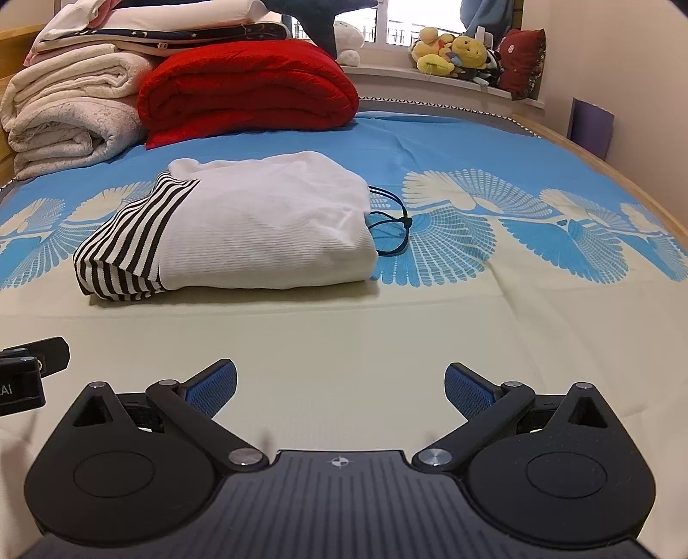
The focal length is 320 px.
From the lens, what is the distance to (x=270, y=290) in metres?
0.304

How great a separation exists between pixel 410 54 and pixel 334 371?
2.128 m

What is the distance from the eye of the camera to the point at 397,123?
0.862 m

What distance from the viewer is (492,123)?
1.034 metres

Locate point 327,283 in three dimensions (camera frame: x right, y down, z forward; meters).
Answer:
(-0.013, -0.006, 0.298)

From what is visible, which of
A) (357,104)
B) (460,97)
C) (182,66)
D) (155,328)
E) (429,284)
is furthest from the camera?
(460,97)

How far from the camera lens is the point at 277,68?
615 millimetres

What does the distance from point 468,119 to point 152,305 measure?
117.7 centimetres

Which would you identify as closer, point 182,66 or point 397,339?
point 397,339

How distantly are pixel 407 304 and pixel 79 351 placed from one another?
0.323 m

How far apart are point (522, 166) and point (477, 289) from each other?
55.7 centimetres

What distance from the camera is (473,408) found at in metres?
0.104

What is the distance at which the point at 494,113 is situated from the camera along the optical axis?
1197mm

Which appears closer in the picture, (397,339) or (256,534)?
(256,534)

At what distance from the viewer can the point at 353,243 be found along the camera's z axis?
274mm

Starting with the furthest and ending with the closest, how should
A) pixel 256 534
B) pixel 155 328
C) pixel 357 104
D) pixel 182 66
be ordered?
pixel 357 104 > pixel 182 66 > pixel 155 328 > pixel 256 534

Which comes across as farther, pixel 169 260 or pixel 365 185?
pixel 365 185

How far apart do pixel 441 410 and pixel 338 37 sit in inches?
53.85

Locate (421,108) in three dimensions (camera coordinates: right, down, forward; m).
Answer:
(0.300, -0.678, 1.054)

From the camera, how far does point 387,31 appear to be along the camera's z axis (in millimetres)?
1606

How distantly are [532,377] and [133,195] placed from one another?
0.643 metres

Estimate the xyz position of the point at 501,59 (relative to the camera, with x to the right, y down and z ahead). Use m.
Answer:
(0.768, -1.108, 1.121)

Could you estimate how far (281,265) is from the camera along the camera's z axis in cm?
27.4
